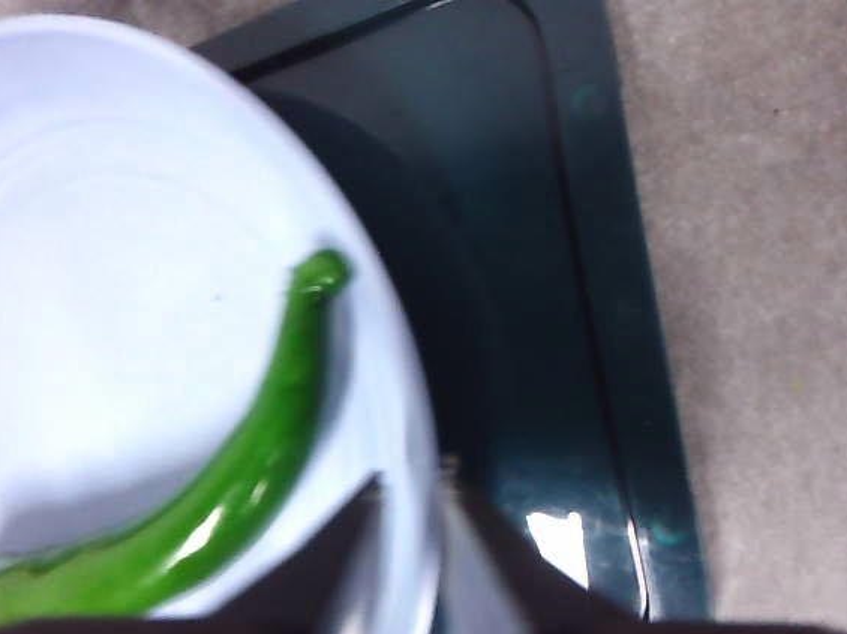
**Measure how far the pepper @ (246, 472) is from the gripper's fingertips. [cm]**
4

